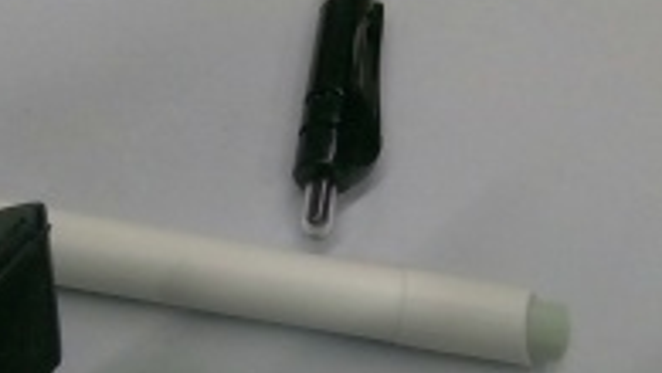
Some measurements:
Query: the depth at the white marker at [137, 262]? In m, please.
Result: about 0.123 metres
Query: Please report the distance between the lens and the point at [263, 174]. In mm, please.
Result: about 145 millimetres
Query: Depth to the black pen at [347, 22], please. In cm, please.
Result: about 15.4 centimetres
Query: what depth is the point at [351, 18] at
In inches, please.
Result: about 6.1 inches
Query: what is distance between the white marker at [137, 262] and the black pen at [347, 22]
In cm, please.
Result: about 6.7 centimetres
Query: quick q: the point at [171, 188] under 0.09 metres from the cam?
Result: no
